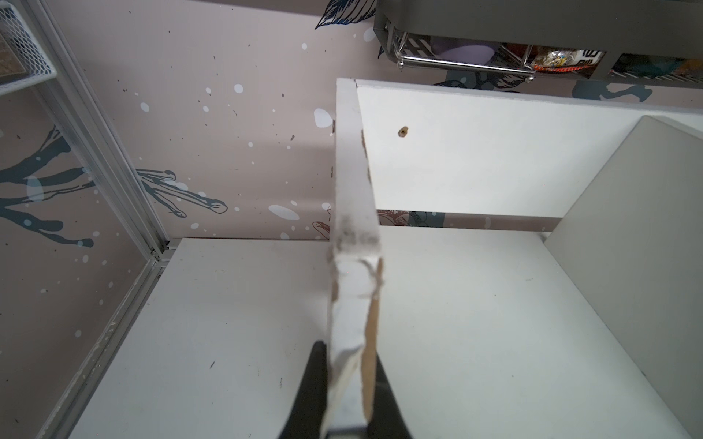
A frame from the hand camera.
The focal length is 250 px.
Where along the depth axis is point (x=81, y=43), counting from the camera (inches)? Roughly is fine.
13 in
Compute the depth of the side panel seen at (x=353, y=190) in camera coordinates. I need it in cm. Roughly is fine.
6 cm
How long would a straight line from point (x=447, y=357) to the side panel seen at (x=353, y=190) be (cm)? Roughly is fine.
13 cm
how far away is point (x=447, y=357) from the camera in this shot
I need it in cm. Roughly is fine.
14 cm
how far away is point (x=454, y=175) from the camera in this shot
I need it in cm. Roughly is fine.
17 cm
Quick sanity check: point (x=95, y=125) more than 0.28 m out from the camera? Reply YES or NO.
YES
